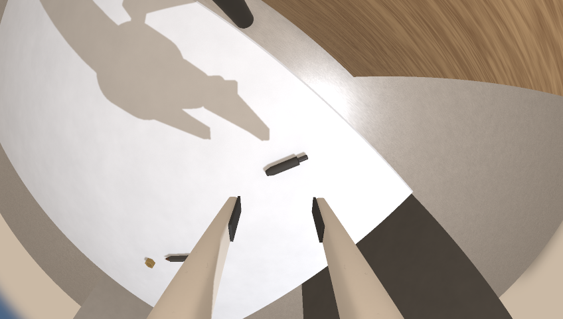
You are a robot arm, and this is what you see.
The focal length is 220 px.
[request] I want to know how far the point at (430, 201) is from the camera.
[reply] 120.0 cm
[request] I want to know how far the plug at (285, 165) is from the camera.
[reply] 23.5 cm
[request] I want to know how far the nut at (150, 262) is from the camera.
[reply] 30.3 cm
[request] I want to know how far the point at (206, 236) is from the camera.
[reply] 10.1 cm
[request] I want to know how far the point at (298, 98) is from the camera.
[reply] 22.0 cm
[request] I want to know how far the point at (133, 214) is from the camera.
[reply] 27.9 cm
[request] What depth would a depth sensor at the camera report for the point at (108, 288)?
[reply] 93.6 cm
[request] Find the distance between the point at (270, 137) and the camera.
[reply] 23.5 cm
